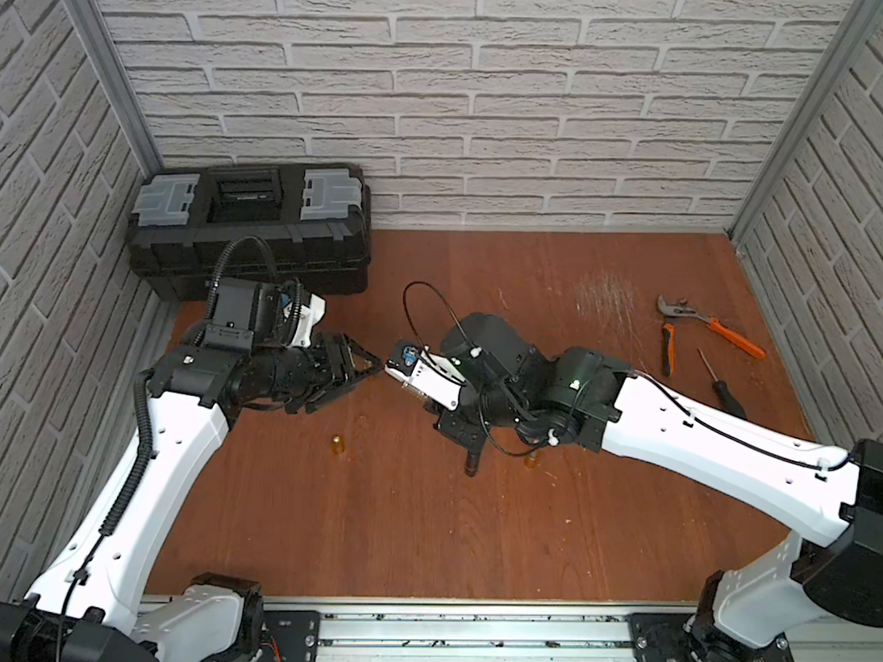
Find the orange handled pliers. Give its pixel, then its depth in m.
(679, 310), 1.087 m
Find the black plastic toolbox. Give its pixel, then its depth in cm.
(217, 230), 99.0 cm
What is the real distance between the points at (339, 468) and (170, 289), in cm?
46.1
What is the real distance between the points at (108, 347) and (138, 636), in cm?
63.7
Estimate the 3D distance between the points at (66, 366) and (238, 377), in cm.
51.5
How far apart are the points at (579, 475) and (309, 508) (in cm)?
41.4
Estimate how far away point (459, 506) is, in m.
0.87
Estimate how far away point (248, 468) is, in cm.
90.7
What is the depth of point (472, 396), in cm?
62.3
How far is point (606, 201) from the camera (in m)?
1.22
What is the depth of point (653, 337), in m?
1.07
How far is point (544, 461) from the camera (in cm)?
91.1
